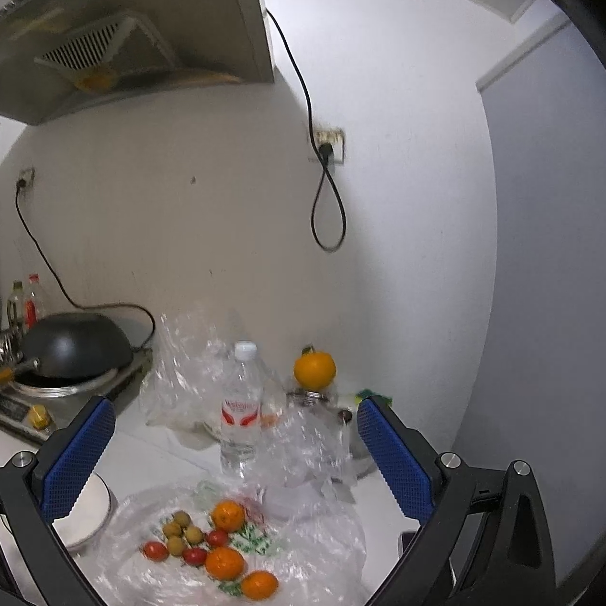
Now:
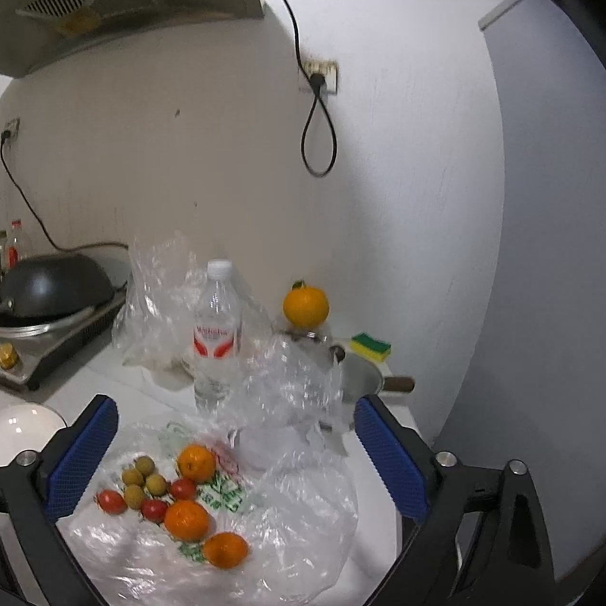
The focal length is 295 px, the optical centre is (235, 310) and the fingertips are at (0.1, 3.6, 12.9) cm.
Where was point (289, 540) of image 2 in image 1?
[310, 574]
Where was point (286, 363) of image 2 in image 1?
[304, 431]
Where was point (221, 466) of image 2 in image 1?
[249, 518]
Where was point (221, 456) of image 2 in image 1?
[249, 510]
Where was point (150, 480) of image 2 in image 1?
[188, 531]
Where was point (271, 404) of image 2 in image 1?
[291, 465]
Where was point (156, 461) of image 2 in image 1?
[190, 514]
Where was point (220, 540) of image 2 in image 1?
[253, 578]
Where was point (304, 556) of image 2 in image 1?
[323, 586]
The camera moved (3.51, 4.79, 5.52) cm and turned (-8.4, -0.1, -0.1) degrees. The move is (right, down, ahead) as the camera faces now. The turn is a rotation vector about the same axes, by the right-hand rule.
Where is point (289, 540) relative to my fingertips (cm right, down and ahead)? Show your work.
In image 1: (310, 574)
Lens distortion: too large to triangulate
Depth ~ 21.3 cm
Right of the camera ~ 5.1 cm
Down from the camera ~ 21.8 cm
From the fingertips = (right, down, depth) - fingertips = (5.1, 21.8, 21.3) - (0.1, 3.6, 12.9) = (5.0, 18.2, 8.4) cm
If I closed now, would that point be between the fingertips? no
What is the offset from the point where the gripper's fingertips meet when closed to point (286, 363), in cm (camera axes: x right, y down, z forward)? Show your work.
In image 1: (304, 431)
Lens distortion: too large to triangulate
Depth ~ 32.6 cm
Right of the camera ~ 5.8 cm
Down from the camera ~ 5.9 cm
From the fingertips = (right, down, depth) - fingertips = (5.8, 5.9, 32.6) - (0.1, 3.6, 12.9) = (5.7, 2.3, 19.7) cm
If I closed now, would that point be between the fingertips? no
